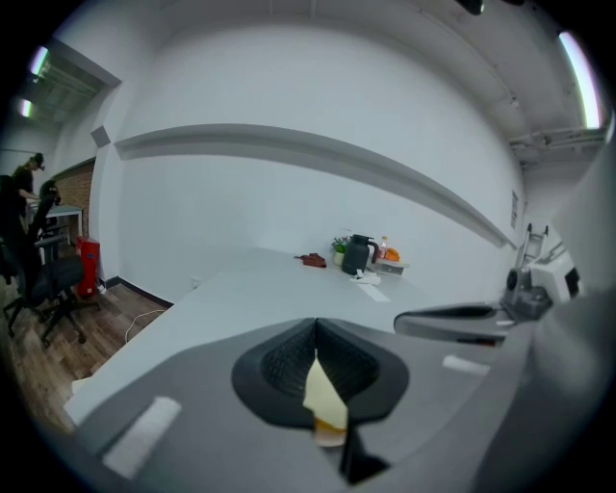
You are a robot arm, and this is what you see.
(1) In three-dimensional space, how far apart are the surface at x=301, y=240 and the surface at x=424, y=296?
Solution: 76.8 centimeters
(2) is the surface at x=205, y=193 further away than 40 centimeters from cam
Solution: yes
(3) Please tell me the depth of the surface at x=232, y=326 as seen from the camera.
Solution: 24.9 centimeters
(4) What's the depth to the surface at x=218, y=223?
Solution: 86.3 centimeters
